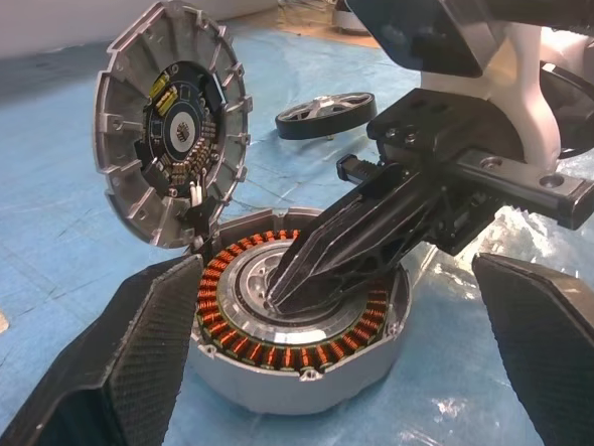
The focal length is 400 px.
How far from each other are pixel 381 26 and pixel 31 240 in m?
0.215

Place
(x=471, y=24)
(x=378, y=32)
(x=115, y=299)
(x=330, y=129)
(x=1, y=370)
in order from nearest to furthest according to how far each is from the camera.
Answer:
(x=115, y=299) → (x=471, y=24) → (x=378, y=32) → (x=1, y=370) → (x=330, y=129)

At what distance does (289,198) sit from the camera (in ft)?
0.845

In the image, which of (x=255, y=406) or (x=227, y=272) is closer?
(x=255, y=406)

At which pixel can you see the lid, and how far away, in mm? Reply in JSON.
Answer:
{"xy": [171, 124], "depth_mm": 147}

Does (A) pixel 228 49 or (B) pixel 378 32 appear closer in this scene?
(B) pixel 378 32

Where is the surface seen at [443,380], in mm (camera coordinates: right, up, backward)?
(59, -63, -156)

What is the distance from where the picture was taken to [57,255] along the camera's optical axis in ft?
0.695

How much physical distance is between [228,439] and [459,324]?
112 mm

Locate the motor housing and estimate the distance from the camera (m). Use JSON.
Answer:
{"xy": [305, 334], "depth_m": 0.134}

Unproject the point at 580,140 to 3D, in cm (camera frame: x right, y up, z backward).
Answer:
(11.0, 3.2, -15.2)

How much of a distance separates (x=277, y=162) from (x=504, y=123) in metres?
0.182

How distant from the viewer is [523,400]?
7.8 centimetres

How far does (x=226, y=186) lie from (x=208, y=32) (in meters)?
0.065

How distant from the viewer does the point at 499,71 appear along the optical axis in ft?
0.435

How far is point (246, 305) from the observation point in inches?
5.68

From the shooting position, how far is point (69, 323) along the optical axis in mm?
175

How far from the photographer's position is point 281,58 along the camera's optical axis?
1.776 ft

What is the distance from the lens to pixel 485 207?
0.148 m
